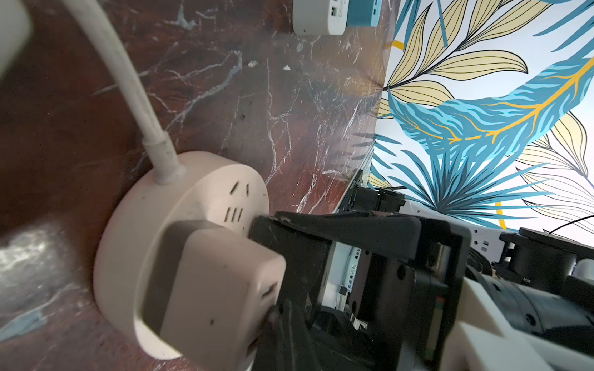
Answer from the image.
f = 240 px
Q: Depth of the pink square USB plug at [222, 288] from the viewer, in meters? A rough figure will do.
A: 0.08 m.
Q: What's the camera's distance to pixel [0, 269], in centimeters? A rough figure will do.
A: 7 cm.
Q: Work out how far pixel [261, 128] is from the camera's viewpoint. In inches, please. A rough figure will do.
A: 8 in.
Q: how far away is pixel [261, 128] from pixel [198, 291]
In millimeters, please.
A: 133 mm.
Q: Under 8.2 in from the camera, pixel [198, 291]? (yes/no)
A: Yes.
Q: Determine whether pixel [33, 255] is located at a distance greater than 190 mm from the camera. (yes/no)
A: No.
